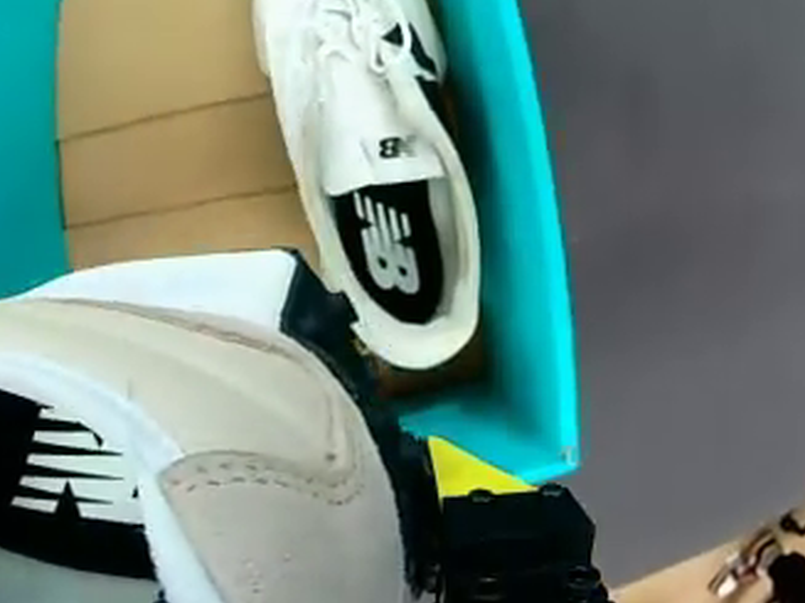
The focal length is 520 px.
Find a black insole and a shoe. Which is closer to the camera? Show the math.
Black insole: pixel (385, 222), depth ≈ 28.9 cm
Shoe: pixel (348, 33), depth ≈ 24.5 cm
Compare the depths: 24.5 < 28.9
Answer: shoe
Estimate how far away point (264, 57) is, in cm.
30.3
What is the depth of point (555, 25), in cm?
33.9
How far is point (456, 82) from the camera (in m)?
0.307
